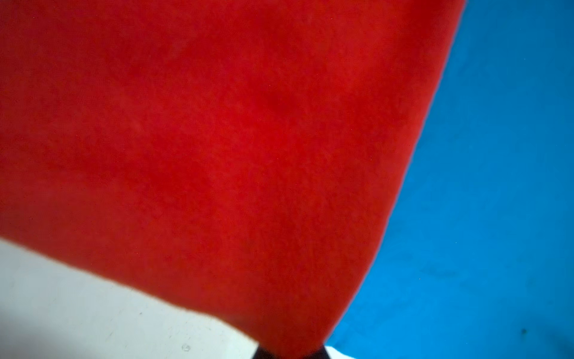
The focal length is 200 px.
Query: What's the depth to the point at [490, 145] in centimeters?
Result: That's 13.1 centimetres.
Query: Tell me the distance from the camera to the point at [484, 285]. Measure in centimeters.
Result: Roughly 15.3 centimetres from the viewpoint.
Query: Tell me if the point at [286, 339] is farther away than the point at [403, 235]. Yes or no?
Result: No.
